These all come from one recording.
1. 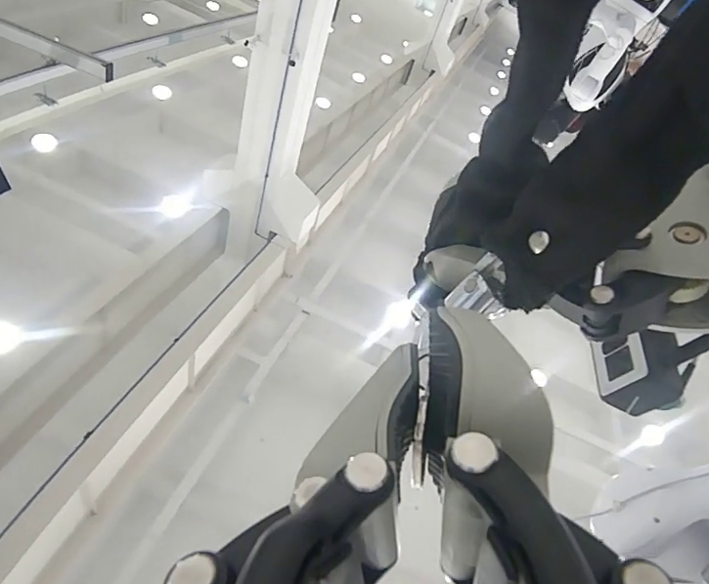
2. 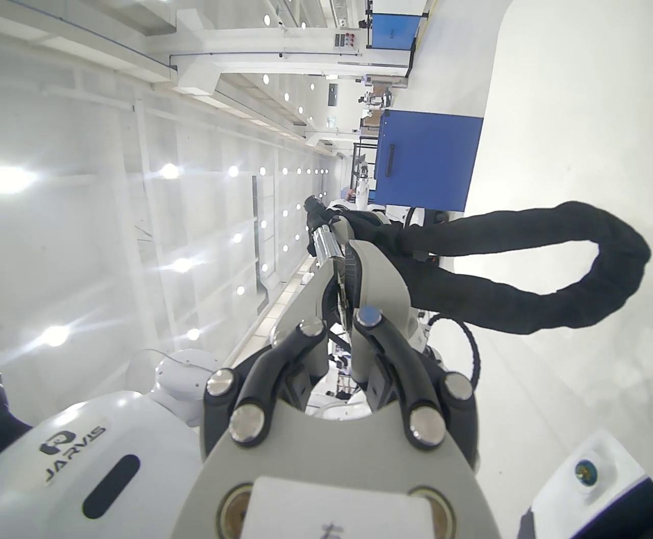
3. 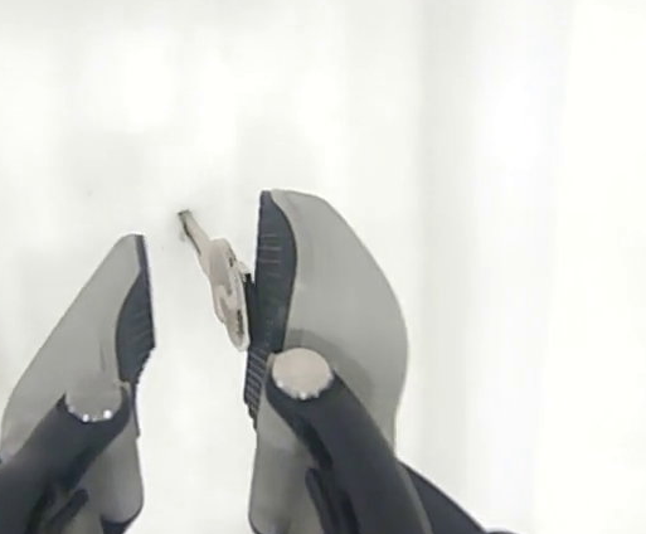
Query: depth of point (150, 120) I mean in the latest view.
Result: Maybe 0.15 m.
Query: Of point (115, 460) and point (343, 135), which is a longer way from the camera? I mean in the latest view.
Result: Point (343, 135) is more distant.
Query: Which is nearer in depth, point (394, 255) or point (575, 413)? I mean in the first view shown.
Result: Closer: point (575, 413)
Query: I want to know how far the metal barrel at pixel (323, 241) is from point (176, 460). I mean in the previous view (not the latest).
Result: Around 0.33 m.
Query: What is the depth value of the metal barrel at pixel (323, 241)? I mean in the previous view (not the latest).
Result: It's 0.19 m away.
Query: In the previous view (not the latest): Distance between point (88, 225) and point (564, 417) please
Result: Around 4.38 m.
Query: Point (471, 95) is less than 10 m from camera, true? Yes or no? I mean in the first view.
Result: yes
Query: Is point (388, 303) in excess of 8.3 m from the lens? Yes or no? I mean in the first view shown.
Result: no
